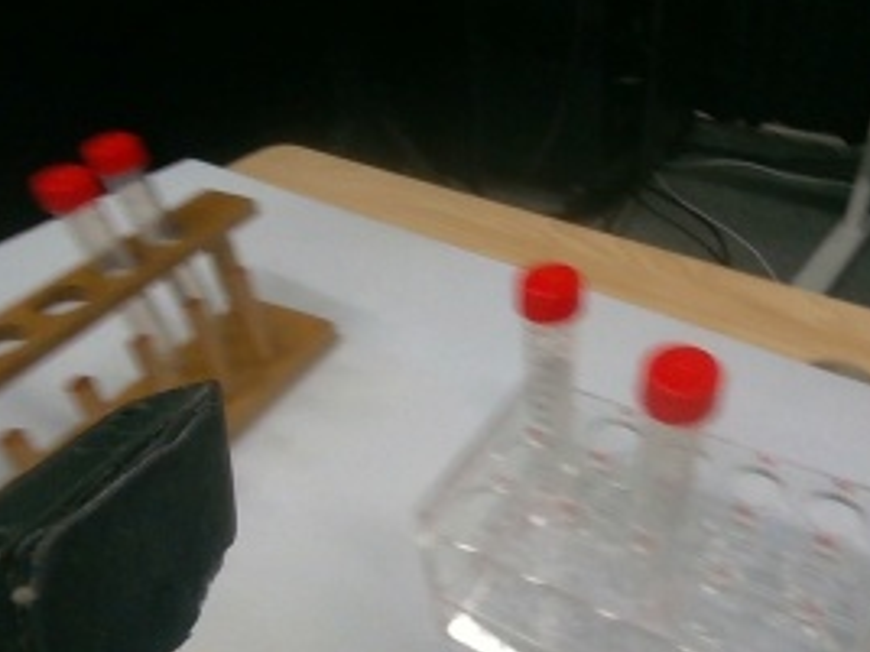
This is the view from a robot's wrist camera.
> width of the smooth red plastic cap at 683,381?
about 18 millimeters
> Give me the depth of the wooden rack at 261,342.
about 359 millimeters
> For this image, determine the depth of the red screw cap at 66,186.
about 280 millimeters
